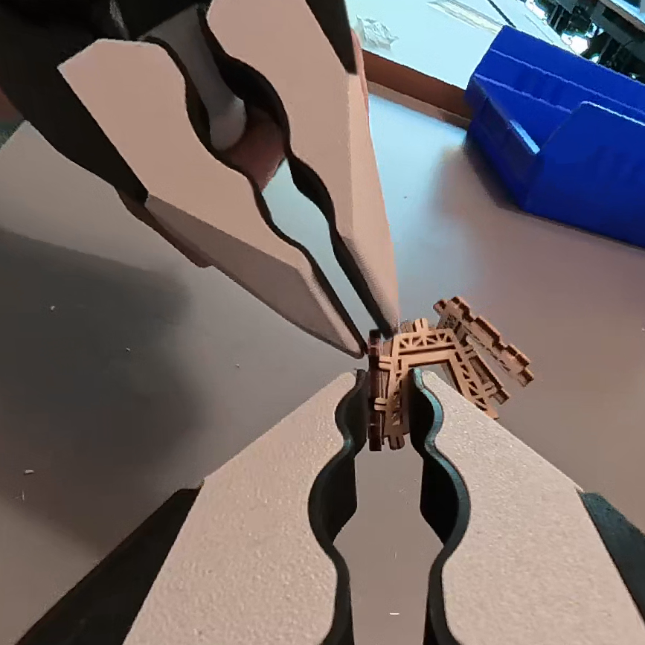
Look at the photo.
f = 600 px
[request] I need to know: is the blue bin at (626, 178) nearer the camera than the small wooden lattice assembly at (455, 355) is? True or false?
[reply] False.
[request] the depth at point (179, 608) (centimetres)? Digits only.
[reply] 7.2
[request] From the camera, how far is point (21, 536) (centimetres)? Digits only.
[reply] 18.8
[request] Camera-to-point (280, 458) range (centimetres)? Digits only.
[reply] 10.0
